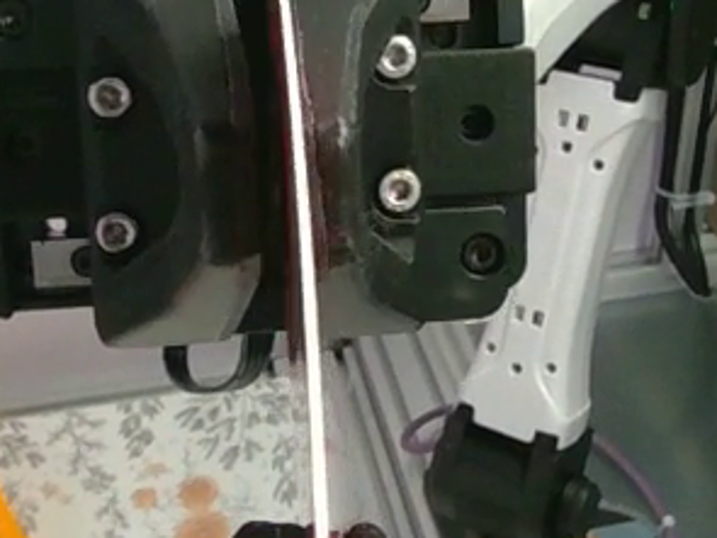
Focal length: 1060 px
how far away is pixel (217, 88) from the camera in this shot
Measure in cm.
12.7
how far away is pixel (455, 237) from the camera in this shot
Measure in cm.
18.1
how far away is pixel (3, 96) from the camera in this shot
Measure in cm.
17.1
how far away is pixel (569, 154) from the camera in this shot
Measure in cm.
52.7
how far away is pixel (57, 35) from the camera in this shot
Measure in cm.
17.0
